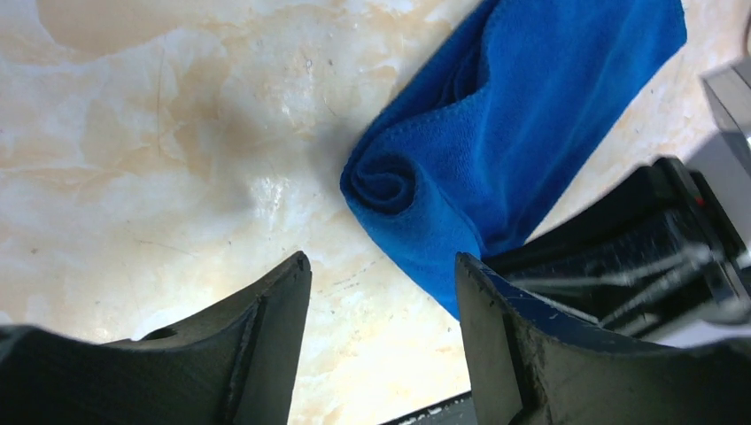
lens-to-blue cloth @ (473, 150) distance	189 millimetres
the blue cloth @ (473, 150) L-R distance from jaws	45 millimetres right
